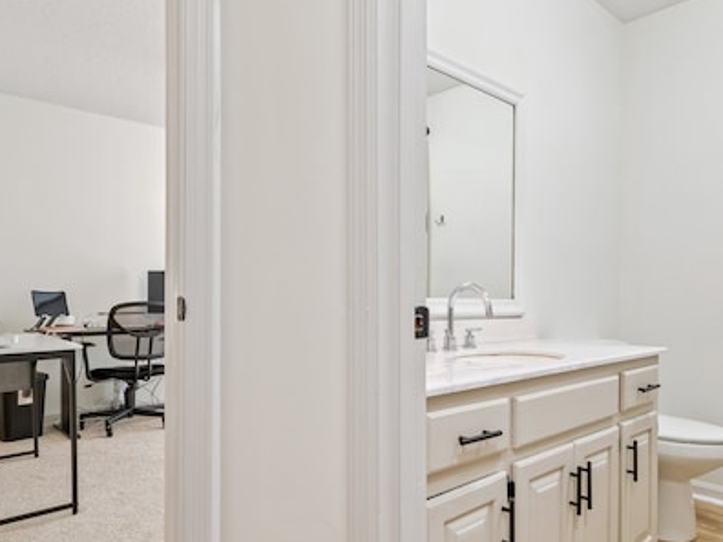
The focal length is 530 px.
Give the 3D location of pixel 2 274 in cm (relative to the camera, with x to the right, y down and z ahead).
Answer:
(-265, 4, 439)

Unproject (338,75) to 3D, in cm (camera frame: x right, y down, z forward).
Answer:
(-3, -35, 98)

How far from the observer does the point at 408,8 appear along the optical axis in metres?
0.91

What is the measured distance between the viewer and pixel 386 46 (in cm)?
89

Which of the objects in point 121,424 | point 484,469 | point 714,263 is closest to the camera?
point 484,469

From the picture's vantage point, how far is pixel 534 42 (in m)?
2.35

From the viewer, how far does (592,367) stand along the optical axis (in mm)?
1514

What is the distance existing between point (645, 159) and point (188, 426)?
8.50ft

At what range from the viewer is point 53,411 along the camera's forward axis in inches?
173

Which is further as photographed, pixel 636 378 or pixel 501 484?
pixel 636 378

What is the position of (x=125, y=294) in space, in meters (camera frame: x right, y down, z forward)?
(-2.03, 0.22, 4.96)

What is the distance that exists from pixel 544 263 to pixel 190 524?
175 cm

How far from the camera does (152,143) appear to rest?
16.7ft

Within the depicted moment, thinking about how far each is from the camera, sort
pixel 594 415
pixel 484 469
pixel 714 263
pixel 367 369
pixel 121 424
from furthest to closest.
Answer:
pixel 121 424 > pixel 714 263 > pixel 594 415 > pixel 484 469 > pixel 367 369

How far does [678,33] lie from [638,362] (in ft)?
6.26

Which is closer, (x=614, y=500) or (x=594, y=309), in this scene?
(x=614, y=500)

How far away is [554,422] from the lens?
1.36 metres

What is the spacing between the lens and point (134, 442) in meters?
3.80

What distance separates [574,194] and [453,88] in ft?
2.93

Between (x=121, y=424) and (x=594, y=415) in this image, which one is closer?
(x=594, y=415)

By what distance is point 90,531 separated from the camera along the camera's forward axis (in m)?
2.37

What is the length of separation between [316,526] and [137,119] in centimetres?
470

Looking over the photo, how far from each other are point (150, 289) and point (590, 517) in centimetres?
418
